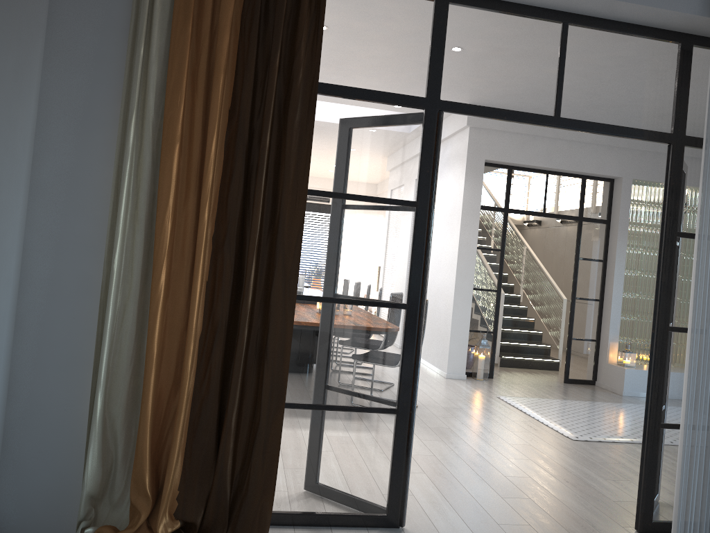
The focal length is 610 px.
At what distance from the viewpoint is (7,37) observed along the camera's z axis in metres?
2.21

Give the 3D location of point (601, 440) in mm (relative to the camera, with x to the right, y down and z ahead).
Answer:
(2062, 1587, 5141)

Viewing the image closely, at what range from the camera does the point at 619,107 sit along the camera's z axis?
129 inches

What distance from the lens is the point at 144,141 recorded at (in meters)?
2.58

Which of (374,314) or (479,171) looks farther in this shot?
(479,171)

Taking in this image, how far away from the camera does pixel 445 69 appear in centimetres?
311

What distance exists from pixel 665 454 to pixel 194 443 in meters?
2.48

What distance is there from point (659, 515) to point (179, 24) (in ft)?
11.3

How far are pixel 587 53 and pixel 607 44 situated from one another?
0.42 ft

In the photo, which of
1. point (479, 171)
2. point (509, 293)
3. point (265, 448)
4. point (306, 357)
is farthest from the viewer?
point (509, 293)

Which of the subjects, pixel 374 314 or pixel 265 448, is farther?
pixel 374 314

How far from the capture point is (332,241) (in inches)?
118

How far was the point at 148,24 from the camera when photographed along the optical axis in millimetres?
2620

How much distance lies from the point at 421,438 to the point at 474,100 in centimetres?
270

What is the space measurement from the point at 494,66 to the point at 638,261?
5.82 metres

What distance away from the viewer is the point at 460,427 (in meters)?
5.15

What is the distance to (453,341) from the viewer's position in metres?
7.47

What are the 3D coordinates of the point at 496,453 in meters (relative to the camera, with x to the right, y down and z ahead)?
(1.04, 1.49, 4.50)

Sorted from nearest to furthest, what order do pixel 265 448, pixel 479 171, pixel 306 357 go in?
1. pixel 265 448
2. pixel 306 357
3. pixel 479 171

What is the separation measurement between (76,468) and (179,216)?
115 centimetres

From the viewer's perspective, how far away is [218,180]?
2639 mm

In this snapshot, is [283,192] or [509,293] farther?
[509,293]

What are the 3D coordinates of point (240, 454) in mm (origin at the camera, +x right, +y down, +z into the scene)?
(-479, 858, 2579)
